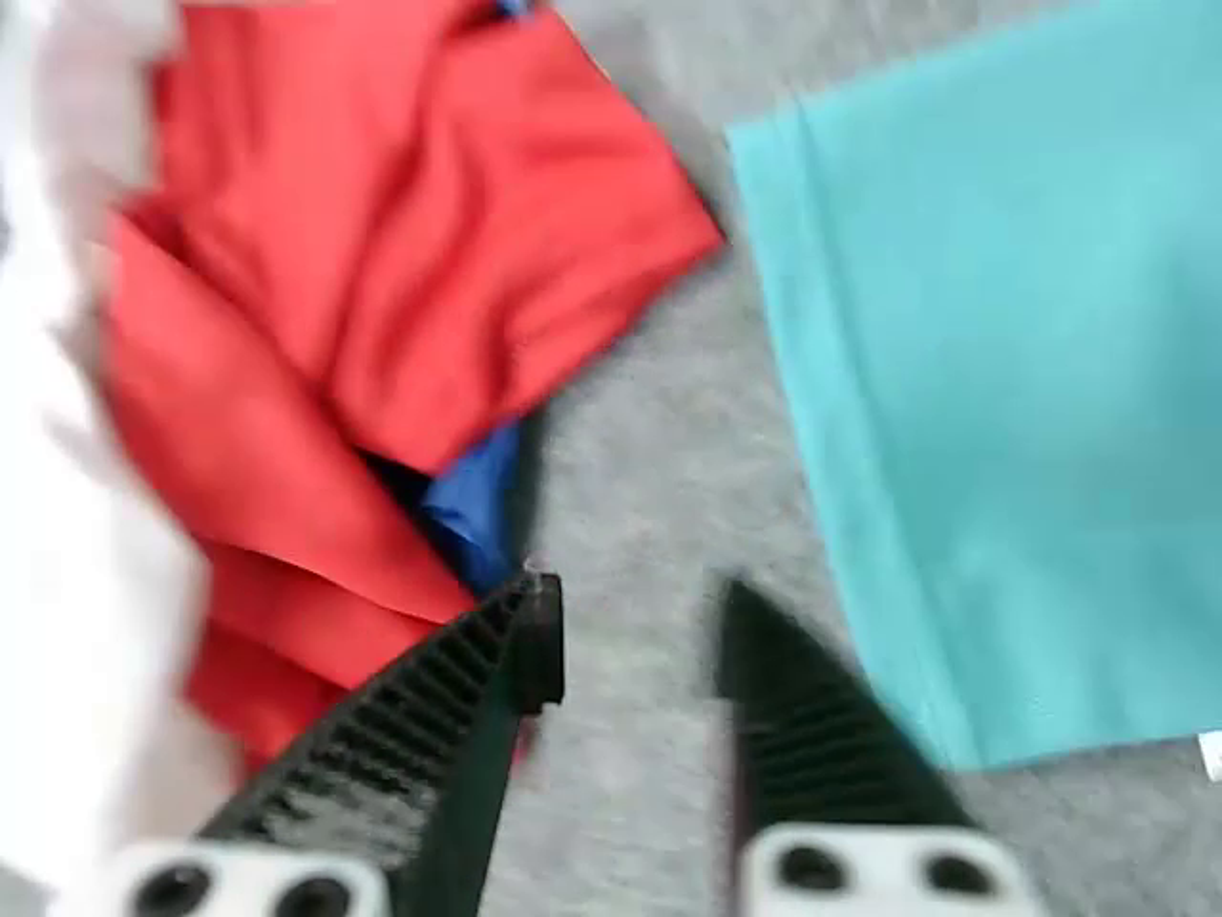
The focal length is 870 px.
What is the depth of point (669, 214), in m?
0.21
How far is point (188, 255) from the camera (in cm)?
23.2
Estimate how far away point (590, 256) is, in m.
0.22
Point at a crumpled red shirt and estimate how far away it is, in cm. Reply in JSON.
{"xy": [384, 287], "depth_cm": 22.0}
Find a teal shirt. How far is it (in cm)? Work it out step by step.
Location: (1012, 365)
Edge pixels: (969, 41), (1090, 747)
Apparent size = √((1090 - 969)² + (747 - 41)²) = 716 px
True size ≈ 16.0 cm
Distance from the camera = focal length · true size / apparent size = 870 · 16.0 / 716 = 19.4 cm
